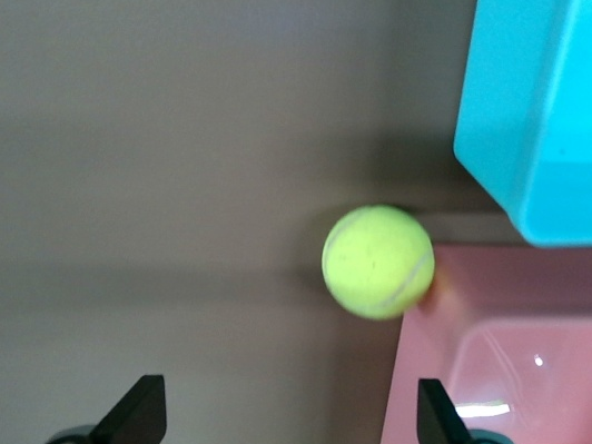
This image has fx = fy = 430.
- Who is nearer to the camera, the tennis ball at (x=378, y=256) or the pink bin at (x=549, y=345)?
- the tennis ball
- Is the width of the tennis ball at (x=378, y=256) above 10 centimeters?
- no
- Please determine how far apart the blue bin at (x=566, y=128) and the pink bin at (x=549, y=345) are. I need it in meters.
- approx. 0.177 meters
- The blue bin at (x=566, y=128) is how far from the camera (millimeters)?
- approx. 278 millimeters
